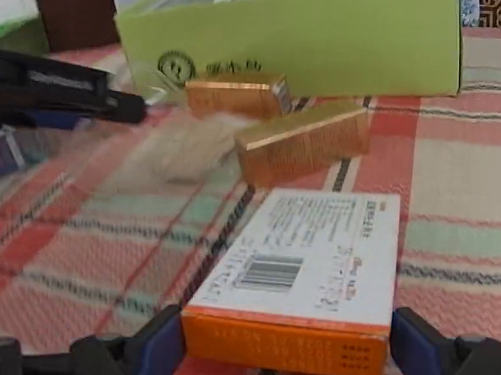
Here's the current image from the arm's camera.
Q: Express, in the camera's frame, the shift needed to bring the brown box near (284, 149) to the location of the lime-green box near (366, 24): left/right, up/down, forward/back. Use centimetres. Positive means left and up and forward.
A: [-5.8, 9.6, 5.1]
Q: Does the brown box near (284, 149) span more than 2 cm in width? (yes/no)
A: Yes
